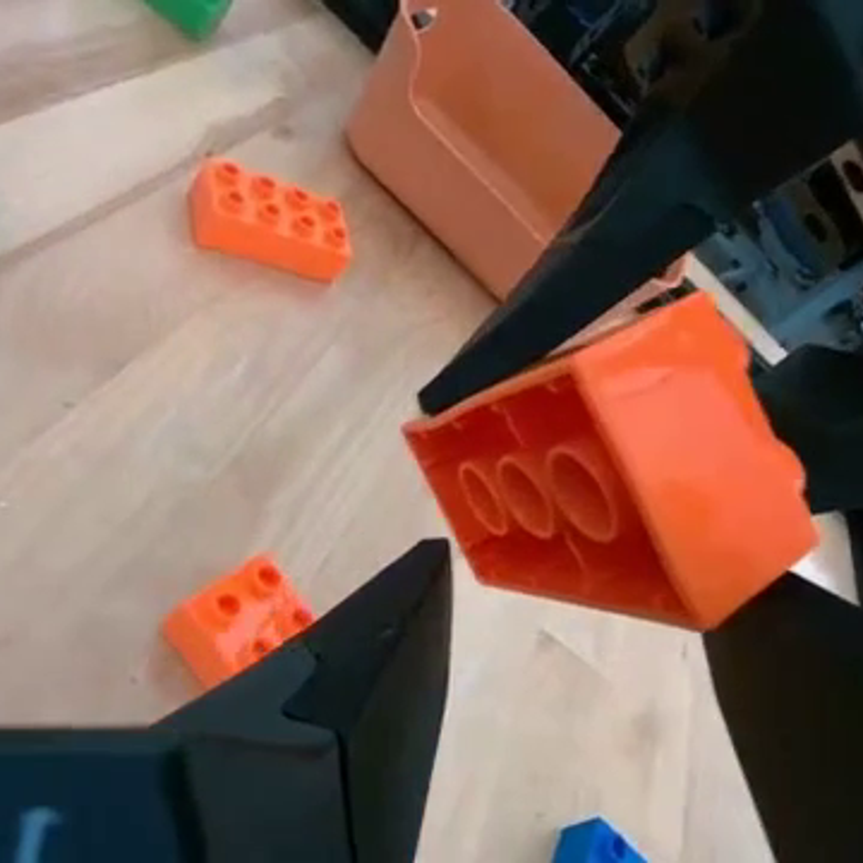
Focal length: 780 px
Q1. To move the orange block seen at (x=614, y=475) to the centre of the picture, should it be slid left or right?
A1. Left

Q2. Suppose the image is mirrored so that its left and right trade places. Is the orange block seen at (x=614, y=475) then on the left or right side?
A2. Left

